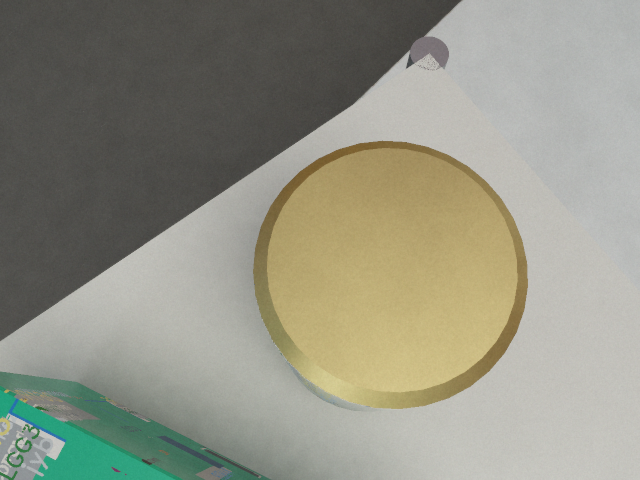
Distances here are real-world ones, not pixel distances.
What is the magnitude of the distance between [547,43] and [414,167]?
2.196 ft

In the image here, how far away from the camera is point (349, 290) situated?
0.164 metres

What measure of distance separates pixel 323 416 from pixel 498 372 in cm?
7.6

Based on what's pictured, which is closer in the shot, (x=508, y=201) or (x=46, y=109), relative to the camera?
(x=508, y=201)

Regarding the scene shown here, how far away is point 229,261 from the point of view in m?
0.279

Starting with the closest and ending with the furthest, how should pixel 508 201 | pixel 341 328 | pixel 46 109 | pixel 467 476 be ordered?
pixel 341 328
pixel 467 476
pixel 508 201
pixel 46 109

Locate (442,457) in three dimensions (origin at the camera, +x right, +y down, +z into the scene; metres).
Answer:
(0.050, 0.089, 0.257)

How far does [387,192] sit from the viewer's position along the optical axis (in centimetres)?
17.1

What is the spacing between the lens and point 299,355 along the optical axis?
0.526 ft

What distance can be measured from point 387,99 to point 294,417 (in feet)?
0.500

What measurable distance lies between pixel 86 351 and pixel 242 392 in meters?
0.069

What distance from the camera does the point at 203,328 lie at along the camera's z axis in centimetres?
27.1

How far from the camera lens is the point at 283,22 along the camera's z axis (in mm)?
1618

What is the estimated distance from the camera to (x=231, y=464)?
0.796ft

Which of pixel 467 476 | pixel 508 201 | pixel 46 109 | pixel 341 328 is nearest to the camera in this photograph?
pixel 341 328

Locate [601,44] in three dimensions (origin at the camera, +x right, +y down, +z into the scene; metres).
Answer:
(0.338, -0.235, 0.756)

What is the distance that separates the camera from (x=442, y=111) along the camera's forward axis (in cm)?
29.9

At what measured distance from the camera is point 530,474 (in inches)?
10.04

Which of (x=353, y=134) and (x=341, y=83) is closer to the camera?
(x=353, y=134)

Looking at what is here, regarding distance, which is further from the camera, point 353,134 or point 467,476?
point 353,134

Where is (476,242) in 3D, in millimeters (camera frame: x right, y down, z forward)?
(42, 1, 167)

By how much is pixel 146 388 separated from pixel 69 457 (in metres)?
0.092

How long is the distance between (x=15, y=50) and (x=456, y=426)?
1.668m
